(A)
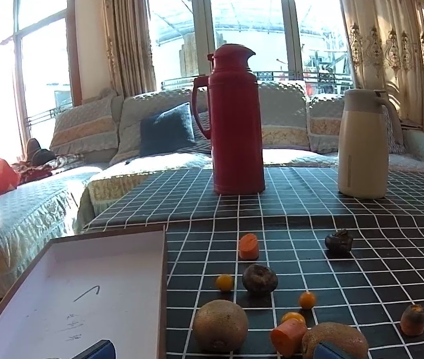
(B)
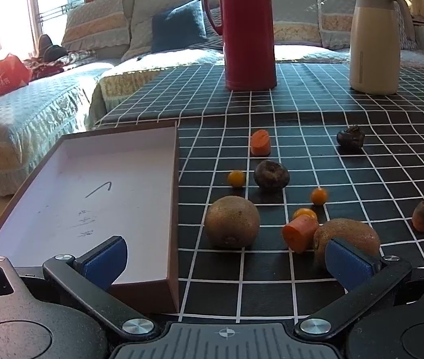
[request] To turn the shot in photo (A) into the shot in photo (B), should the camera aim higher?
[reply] no
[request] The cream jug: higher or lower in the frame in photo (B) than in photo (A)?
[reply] higher
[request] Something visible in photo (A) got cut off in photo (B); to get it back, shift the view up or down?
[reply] up
